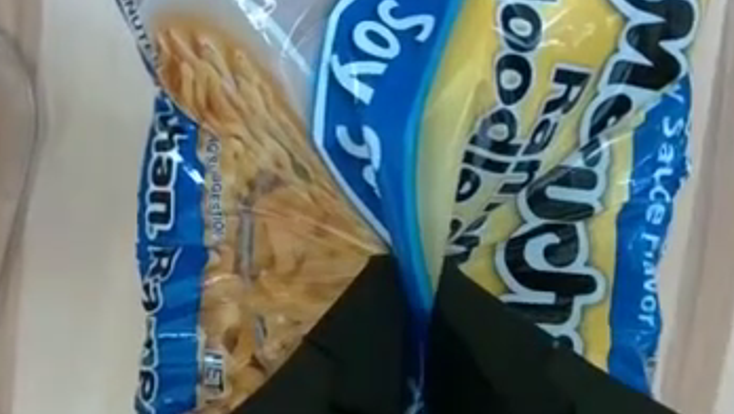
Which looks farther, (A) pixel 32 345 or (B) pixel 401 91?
(A) pixel 32 345

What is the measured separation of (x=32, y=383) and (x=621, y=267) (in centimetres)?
18.2

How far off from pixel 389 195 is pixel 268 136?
0.92 inches

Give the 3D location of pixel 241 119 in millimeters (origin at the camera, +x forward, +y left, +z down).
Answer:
(117, 22, -15)

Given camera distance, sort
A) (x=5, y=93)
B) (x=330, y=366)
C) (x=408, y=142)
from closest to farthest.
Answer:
(x=330, y=366), (x=408, y=142), (x=5, y=93)

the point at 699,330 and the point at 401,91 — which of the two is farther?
the point at 699,330

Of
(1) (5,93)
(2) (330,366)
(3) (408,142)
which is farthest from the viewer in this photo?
(1) (5,93)

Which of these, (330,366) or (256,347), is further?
(256,347)

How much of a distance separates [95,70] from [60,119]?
1.9cm

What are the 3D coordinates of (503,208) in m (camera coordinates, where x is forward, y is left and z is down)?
(0.118, -0.023, 0.000)

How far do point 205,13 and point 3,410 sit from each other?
16.7 cm

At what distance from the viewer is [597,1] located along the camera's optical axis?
11.6cm

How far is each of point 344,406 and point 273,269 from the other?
0.06 meters

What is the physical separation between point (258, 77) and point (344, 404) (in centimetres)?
6.7

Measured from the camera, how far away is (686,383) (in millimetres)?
225

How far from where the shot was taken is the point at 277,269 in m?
0.12

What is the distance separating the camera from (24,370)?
21.4cm

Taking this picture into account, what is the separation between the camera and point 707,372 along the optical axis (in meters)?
0.23

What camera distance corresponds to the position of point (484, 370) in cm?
7.0

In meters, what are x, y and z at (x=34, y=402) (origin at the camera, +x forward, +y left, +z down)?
(0.217, 0.106, 0.062)

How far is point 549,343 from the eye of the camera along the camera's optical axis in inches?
3.02

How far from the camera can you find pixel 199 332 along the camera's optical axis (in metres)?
0.13

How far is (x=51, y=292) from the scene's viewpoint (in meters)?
0.21
